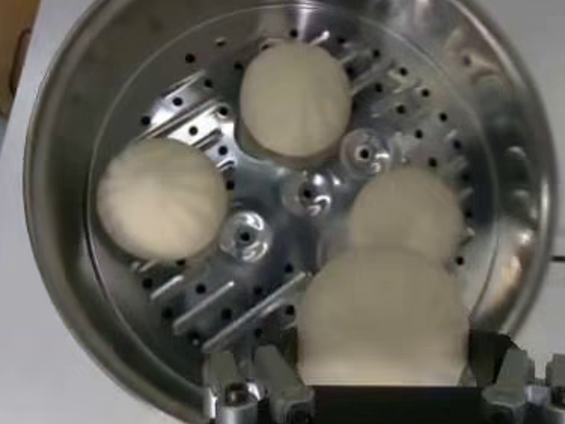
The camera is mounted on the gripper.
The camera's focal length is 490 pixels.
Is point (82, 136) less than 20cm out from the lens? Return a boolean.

false

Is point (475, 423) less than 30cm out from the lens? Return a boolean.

true

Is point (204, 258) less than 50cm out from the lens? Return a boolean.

true

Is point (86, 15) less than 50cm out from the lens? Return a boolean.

true

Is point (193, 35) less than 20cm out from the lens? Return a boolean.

false

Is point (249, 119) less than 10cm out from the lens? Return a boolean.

false

